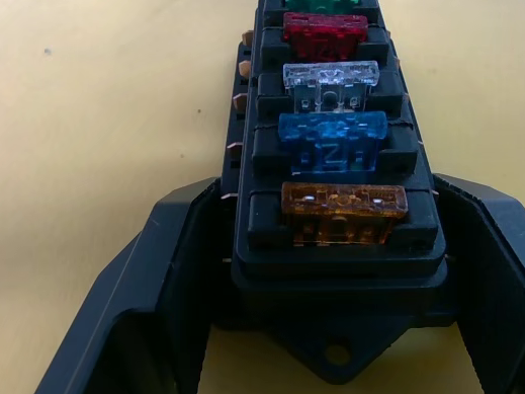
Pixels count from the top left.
Question: If the image is read out row by row starting from the top, is the small red fuse located at x=318, y=36 reached before the blue fuse located at x=324, y=142?
Answer: yes

Question: Ranking the objects by how close they appear to the image's bottom edge, closest first, does the small red fuse located at x=318, y=36 rank above the blue fuse located at x=324, y=142?
Answer: no

